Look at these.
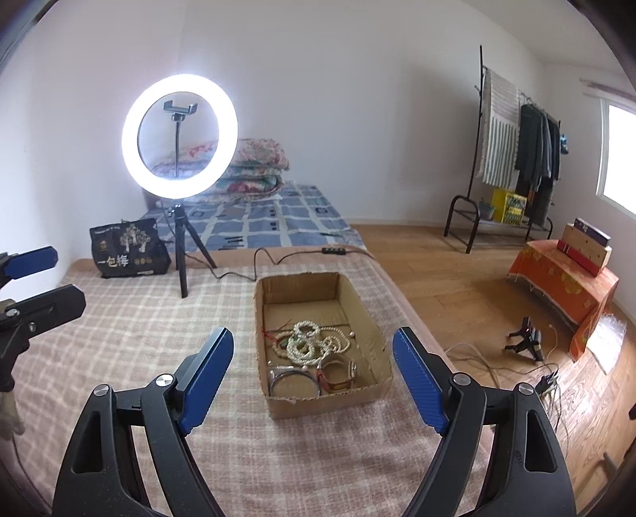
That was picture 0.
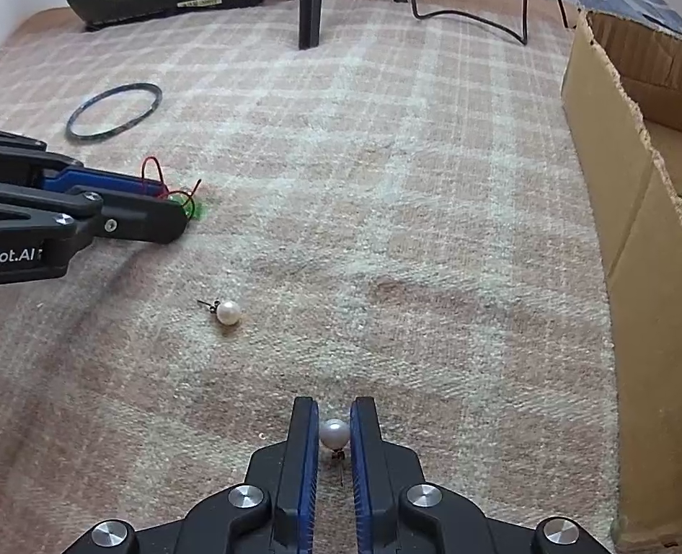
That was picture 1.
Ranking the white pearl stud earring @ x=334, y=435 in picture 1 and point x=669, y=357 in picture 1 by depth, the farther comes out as the white pearl stud earring @ x=334, y=435 in picture 1.
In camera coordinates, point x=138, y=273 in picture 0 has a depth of 52.4 cm.
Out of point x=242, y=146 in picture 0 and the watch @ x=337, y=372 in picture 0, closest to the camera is the watch @ x=337, y=372 in picture 0.
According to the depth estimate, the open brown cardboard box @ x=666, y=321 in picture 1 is 9.6 cm from the camera.
